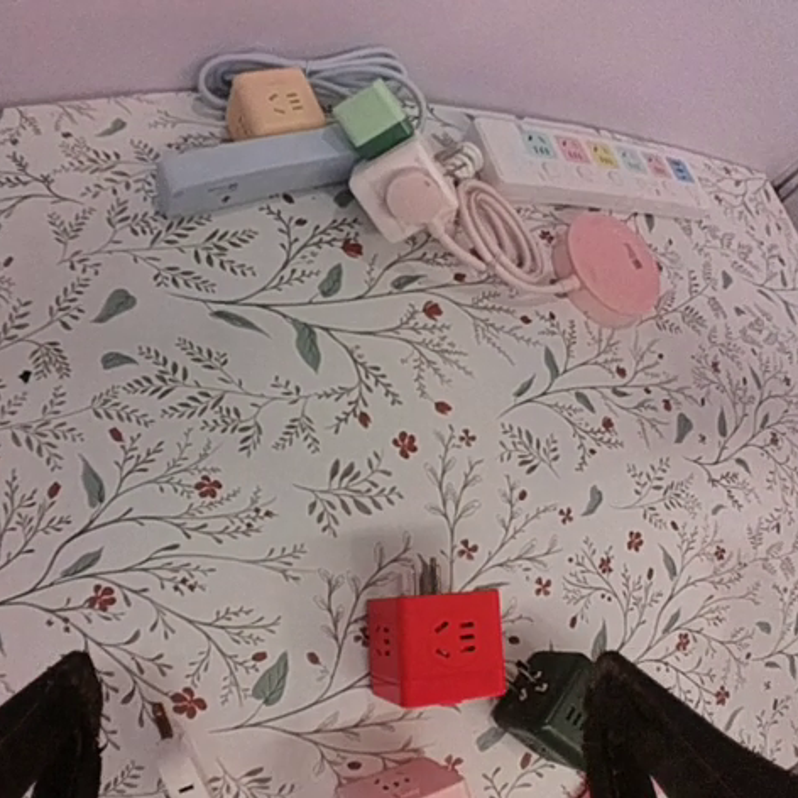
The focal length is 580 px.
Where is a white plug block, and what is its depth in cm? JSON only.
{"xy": [401, 186], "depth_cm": 34.9}
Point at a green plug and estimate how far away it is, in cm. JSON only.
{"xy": [371, 117], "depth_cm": 36.0}
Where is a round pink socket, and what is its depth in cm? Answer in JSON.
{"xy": [601, 252], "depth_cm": 44.3}
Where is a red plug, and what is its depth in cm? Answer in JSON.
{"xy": [435, 643], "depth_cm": 27.1}
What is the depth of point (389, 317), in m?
0.402
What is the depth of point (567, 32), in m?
0.432
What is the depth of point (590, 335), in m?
0.445
